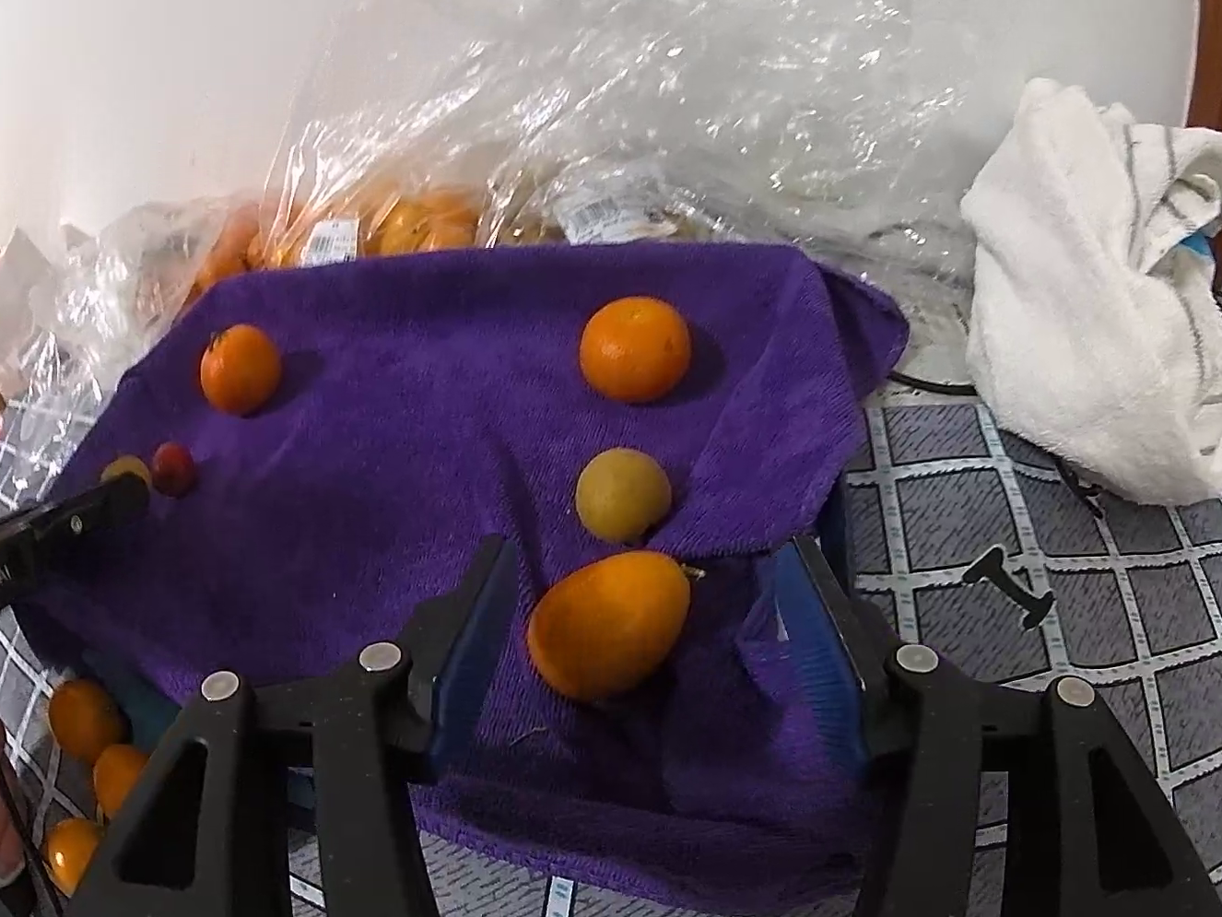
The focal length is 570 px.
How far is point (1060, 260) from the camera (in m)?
0.155
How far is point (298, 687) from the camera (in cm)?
6.8
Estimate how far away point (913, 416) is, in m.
0.189
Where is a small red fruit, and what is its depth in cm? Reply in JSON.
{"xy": [173, 472], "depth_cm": 18.2}
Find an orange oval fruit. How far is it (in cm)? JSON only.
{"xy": [634, 343], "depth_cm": 19.3}
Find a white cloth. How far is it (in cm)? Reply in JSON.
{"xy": [1099, 351], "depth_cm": 13.7}
